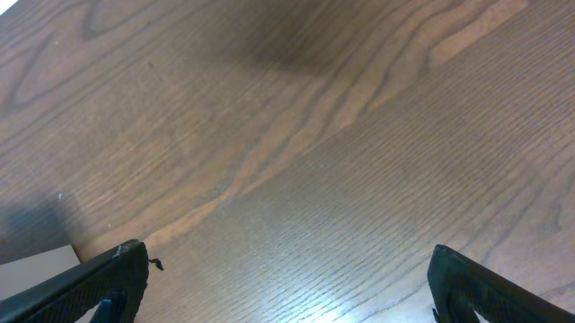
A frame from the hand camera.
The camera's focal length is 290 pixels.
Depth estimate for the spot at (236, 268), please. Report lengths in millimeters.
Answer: 298
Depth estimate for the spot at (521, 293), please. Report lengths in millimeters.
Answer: 63
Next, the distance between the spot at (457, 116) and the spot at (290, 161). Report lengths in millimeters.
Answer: 162
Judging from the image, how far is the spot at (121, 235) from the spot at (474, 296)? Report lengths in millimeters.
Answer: 339
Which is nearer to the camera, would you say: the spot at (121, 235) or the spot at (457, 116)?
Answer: spot at (457, 116)
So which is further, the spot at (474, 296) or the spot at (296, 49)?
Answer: spot at (296, 49)
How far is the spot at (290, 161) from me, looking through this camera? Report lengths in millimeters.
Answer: 292
